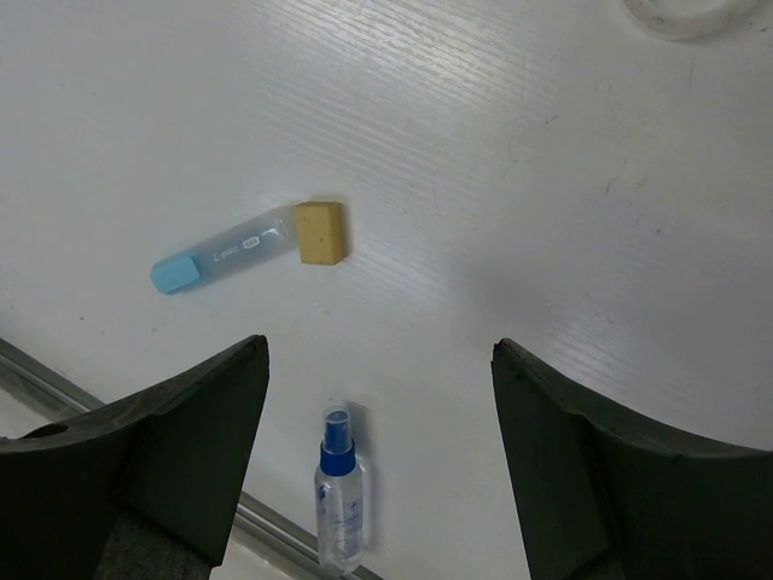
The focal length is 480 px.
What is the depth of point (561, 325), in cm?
23.6
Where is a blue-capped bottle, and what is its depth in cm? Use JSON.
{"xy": [339, 493], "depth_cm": 30.3}
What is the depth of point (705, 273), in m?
0.204
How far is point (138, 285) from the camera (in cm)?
33.4
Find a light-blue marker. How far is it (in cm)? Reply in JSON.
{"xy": [224, 254], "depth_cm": 28.0}
